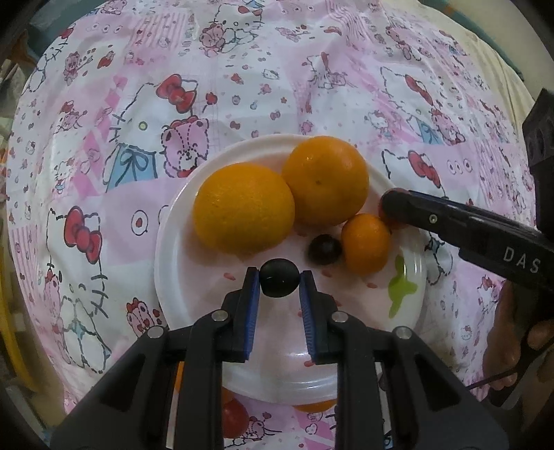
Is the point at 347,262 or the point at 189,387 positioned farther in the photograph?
the point at 347,262

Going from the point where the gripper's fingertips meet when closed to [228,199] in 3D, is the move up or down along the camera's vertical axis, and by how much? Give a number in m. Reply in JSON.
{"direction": "up", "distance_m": 0.046}

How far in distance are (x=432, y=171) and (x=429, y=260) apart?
9.6 centimetres

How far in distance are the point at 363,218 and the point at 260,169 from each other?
0.246 ft

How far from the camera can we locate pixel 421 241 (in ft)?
0.49

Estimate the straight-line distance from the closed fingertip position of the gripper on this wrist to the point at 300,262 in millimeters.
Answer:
32

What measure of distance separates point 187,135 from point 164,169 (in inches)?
1.40

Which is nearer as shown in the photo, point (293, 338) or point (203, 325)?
point (203, 325)

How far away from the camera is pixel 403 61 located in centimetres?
22.8

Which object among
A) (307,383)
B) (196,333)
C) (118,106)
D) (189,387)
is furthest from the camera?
(118,106)

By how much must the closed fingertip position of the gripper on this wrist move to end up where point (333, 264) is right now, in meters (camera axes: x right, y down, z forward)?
(0.043, -0.002, 0.028)

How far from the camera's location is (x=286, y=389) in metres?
0.10

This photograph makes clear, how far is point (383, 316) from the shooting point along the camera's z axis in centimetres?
13.8

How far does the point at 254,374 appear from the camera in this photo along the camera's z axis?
0.11 meters

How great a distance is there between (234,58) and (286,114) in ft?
0.34

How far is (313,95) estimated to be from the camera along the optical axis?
0.618 ft

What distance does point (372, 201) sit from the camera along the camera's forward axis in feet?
0.56

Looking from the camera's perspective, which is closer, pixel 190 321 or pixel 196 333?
pixel 196 333

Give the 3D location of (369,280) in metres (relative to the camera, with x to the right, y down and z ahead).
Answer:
(0.074, 0.047, 0.157)

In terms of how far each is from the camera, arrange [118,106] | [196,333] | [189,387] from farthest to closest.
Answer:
[118,106], [196,333], [189,387]

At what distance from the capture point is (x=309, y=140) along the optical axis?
5.34 inches

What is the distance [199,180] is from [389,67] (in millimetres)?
313

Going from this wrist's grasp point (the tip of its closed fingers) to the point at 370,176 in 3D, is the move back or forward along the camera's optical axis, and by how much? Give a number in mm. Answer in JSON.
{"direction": "forward", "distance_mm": 37}

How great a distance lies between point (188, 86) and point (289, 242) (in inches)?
7.06

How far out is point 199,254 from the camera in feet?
0.46

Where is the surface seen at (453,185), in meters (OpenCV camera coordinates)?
(0.202, -0.042, 0.183)

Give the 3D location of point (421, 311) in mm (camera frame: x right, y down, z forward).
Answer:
(126, 78, 144)
